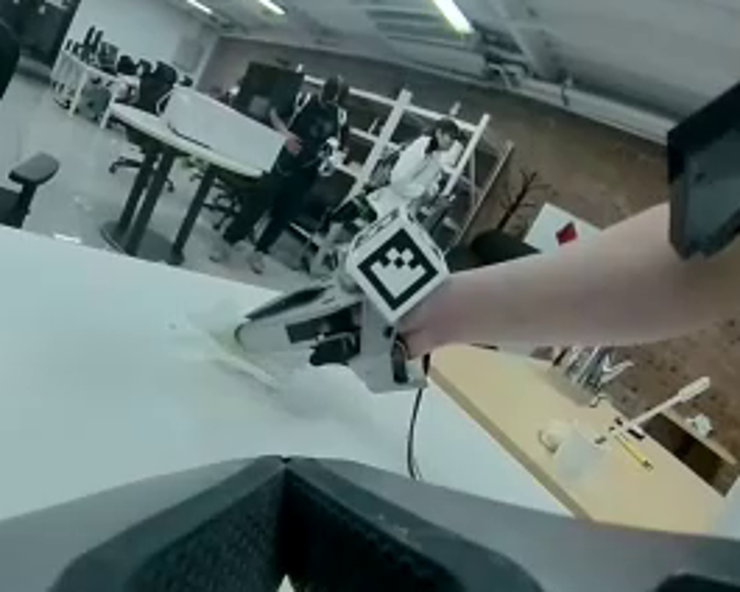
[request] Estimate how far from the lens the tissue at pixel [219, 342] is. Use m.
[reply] about 0.396 meters
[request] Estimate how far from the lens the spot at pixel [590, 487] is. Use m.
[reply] about 0.654 meters
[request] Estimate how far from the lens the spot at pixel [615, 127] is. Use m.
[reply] about 3.468 meters
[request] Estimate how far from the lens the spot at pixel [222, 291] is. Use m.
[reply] about 0.551 meters
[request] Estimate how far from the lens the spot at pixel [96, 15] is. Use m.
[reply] about 4.073 meters
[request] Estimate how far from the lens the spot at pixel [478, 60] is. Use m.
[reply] about 3.857 meters
